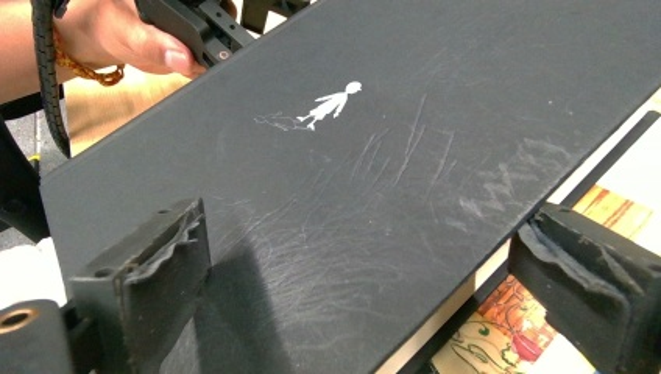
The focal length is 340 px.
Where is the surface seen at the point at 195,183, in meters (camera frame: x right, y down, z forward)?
(-0.044, -0.001, 0.111)

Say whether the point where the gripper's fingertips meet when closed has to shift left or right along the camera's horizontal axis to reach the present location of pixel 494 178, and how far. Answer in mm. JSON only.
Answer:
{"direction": "right", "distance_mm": 32}

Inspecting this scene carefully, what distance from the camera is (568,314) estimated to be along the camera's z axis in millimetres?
67

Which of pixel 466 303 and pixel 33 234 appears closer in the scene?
pixel 466 303

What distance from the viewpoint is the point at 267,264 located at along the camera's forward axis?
0.087m

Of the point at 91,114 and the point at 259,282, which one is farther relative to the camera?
the point at 91,114

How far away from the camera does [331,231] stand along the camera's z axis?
0.288ft

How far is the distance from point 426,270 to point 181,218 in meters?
0.056

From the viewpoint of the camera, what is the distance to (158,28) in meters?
0.190

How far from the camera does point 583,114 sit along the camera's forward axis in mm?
88

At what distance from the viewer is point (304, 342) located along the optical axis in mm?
74

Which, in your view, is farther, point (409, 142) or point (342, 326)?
point (409, 142)

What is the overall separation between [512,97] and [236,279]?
92 mm

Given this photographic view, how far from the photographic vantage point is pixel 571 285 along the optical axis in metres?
0.065

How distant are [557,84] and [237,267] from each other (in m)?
0.102

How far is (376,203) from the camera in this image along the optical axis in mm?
89

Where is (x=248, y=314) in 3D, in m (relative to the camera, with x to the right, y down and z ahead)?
(-0.019, 0.030, 0.081)

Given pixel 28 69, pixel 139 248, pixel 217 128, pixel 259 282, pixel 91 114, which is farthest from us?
pixel 91 114

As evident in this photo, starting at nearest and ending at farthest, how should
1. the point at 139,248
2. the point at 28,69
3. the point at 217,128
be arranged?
the point at 139,248
the point at 217,128
the point at 28,69

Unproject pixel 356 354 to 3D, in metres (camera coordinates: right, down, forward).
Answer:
(0.006, 0.035, 0.071)

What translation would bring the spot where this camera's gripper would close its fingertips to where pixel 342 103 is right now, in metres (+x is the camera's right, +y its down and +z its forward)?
(-0.005, -0.035, 0.003)

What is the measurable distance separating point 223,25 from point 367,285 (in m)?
0.174

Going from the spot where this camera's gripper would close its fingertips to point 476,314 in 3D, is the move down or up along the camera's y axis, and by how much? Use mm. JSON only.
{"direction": "down", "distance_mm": 35}

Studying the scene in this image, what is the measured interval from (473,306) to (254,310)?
7.1 centimetres

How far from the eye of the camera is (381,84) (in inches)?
4.58

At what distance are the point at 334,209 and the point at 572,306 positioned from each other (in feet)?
0.182

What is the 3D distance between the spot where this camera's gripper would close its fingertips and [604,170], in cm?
9.5
